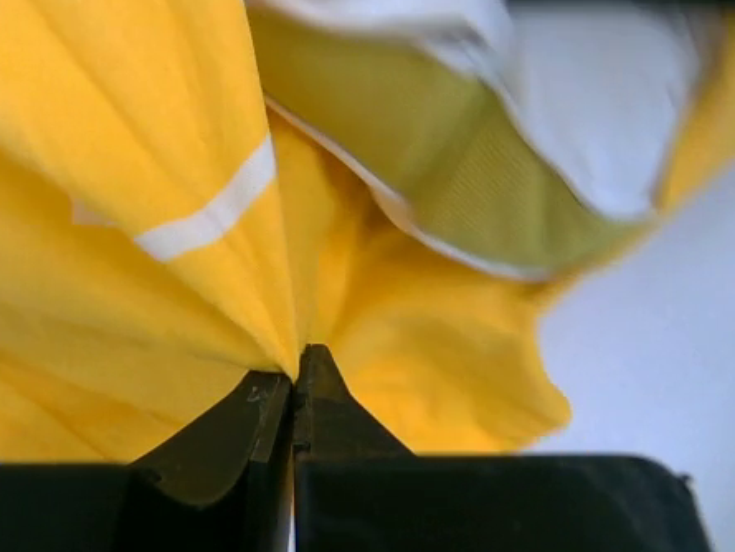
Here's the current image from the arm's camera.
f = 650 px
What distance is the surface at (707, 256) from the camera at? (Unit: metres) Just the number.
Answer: 0.307
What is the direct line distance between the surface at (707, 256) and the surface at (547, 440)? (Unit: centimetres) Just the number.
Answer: 11.5
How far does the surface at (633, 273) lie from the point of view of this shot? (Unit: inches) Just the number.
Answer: 11.7
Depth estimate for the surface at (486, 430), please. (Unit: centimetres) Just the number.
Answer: 25.4
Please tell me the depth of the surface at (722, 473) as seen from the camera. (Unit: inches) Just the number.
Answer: 12.9
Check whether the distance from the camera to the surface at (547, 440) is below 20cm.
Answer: nope
